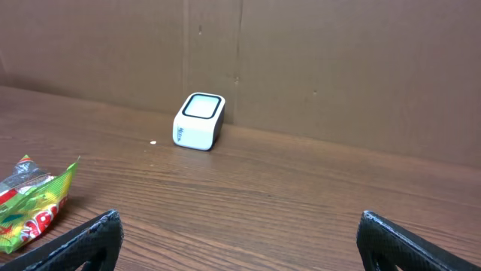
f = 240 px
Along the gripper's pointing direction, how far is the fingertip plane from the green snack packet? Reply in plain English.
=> 6.3 inches more.
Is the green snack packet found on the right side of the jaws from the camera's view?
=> No.
